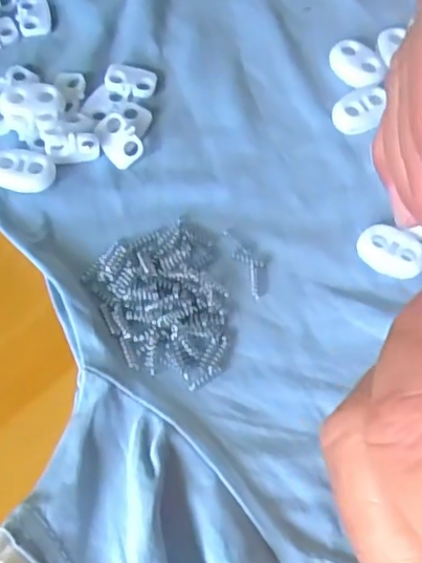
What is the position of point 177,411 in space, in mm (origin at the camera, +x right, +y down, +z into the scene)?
(-10, 39, 197)

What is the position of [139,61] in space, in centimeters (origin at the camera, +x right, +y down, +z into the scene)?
(-2.7, -8.1, 25.8)

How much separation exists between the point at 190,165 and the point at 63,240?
0.052m

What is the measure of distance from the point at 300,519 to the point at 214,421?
3.8cm

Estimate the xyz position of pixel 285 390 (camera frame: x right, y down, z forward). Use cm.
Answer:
(2.3, 3.4, 20.2)

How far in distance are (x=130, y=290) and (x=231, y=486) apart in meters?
0.070

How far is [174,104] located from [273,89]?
0.038 m

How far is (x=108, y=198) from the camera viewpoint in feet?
0.756

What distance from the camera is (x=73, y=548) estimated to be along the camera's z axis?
0.580 feet

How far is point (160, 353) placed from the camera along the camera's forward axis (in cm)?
20.5

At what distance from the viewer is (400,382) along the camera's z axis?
0.353 feet

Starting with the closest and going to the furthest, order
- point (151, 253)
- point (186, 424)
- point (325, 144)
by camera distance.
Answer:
point (186, 424)
point (151, 253)
point (325, 144)

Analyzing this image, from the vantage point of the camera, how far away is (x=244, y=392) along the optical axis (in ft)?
0.662

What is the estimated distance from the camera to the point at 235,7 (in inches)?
10.87

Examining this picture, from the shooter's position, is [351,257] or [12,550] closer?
[12,550]

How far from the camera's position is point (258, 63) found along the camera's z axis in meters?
0.263

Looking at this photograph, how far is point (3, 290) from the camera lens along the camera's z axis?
8.51 inches

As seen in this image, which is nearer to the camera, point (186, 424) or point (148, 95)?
point (186, 424)

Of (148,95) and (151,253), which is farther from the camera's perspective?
(148,95)

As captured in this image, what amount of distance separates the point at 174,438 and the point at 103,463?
23 millimetres

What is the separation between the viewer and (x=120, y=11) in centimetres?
27.1

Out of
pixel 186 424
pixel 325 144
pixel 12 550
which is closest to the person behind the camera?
pixel 12 550

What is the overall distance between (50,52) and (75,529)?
179 mm
